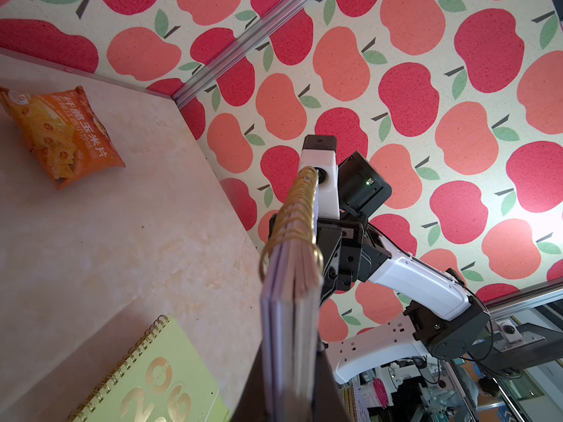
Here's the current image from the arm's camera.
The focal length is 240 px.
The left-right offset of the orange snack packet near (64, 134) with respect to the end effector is 301 millimeters left.
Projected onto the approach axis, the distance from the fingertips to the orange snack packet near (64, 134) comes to 268 millimeters.
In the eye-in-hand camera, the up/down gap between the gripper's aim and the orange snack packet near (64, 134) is 25 millimeters up.
